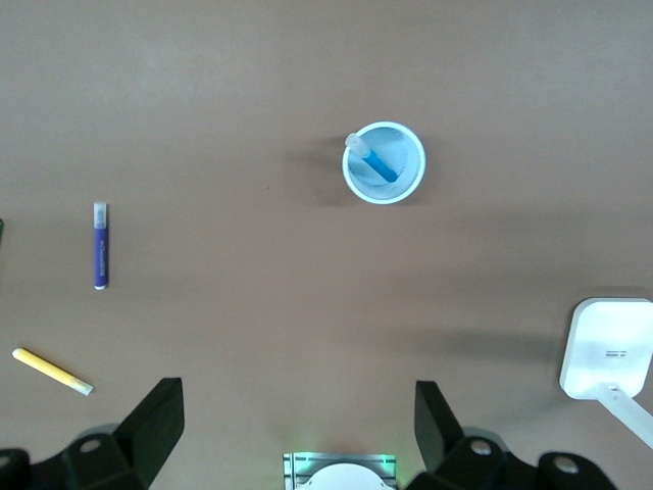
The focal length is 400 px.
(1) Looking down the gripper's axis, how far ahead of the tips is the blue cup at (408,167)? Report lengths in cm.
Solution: Approx. 36.2 cm.
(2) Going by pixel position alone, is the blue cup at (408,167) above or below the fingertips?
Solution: The blue cup at (408,167) appears above the fingertips in the camera image.
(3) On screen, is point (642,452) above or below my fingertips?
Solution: Point (642,452) appears below the fingertips in the frame.
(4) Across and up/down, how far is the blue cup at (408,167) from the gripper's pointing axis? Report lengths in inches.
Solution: The gripper should go 4.6 in right and 4.7 in up.
